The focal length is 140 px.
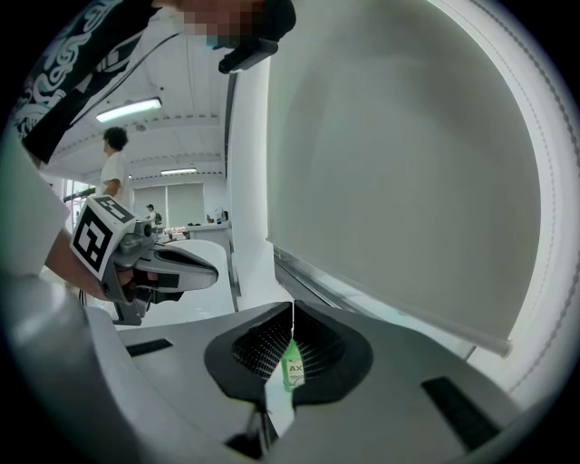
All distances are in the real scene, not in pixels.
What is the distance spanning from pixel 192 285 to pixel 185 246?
4.398 feet

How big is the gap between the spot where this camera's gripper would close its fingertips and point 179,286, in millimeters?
125

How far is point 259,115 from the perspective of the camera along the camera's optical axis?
67.7 cm

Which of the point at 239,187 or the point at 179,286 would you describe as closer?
the point at 179,286

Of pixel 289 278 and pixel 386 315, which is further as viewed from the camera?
pixel 289 278

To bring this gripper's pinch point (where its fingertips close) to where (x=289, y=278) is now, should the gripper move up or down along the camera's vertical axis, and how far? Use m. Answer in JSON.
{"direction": "down", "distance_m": 0.253}

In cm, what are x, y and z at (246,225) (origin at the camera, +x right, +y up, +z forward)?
(-24.2, 4.0, 73.5)

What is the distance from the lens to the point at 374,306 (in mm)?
584

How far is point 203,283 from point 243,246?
24.13 inches

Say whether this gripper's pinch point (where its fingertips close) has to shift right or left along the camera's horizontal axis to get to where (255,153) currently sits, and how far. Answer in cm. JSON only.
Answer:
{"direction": "left", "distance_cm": 19.6}

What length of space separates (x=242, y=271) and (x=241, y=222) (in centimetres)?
28.1

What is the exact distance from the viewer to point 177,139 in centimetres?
289.4

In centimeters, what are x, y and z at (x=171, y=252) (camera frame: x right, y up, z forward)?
(-16.4, -2.8, 15.3)

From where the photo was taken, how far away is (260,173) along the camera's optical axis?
72.9 centimetres

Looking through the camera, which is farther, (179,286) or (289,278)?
(289,278)

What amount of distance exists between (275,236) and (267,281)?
1.065 ft

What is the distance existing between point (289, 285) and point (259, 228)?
39.2 centimetres

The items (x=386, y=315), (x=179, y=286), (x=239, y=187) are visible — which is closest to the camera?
(x=179, y=286)

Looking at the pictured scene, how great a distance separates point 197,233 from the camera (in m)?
1.625

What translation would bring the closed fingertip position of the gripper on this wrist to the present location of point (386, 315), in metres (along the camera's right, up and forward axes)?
(0.459, -0.341, 0.401)

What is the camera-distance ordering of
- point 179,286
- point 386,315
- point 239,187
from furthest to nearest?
point 239,187 > point 386,315 > point 179,286

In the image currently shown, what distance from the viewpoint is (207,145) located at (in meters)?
3.700

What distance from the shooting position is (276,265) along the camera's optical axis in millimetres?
1127

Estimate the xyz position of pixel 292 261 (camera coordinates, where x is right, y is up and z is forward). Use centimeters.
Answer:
(1.4, -25.8, 119.4)

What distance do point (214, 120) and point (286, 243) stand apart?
3.872 m

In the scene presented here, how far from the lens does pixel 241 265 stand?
745 mm

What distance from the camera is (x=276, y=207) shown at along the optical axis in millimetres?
632
